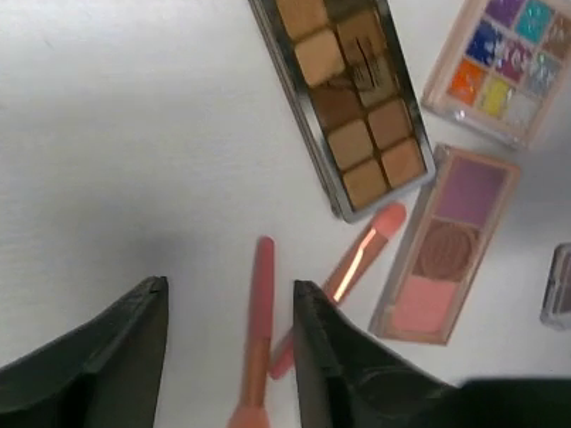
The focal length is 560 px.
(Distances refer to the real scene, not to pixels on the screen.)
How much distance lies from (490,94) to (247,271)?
0.14 metres

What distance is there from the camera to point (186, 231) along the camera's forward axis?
0.25m

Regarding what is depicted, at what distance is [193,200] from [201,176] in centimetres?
1.1

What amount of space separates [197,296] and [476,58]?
0.17 m

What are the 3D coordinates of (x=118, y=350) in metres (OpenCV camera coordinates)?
(-0.028, 0.023, 0.092)

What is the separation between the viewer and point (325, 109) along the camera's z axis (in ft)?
0.81

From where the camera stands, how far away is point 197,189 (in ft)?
0.79

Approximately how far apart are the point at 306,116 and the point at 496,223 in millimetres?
125

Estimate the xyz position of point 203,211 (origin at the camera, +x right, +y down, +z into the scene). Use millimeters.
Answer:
(-37, -1, 246)

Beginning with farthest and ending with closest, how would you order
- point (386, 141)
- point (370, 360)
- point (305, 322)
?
point (386, 141)
point (305, 322)
point (370, 360)

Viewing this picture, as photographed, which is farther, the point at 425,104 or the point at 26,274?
the point at 425,104

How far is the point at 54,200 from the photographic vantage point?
0.728 feet

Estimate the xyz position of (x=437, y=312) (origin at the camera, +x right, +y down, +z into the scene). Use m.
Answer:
(0.082, 0.054, 0.307)

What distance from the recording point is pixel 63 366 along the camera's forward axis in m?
0.08

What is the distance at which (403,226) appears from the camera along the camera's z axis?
0.941 feet

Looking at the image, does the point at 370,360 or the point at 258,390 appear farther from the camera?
the point at 258,390

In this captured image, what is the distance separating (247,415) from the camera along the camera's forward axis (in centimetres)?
28.8

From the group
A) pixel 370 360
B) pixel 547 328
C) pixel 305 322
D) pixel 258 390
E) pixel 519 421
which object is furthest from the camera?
pixel 547 328

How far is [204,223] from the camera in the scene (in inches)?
9.77

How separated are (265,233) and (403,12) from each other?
11.6 cm

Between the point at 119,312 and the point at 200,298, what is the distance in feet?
0.49

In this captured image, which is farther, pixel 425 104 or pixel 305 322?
pixel 425 104

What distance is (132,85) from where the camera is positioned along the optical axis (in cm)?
21.9
